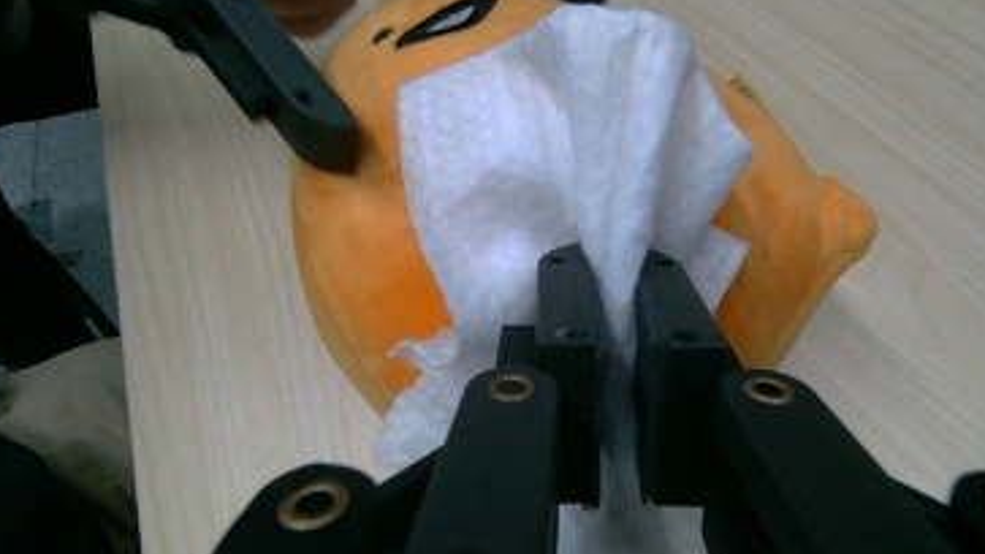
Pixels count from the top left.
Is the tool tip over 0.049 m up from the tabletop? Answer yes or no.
Yes.

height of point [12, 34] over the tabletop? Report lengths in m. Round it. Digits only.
0.03

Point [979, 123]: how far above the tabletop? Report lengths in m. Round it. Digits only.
0.00

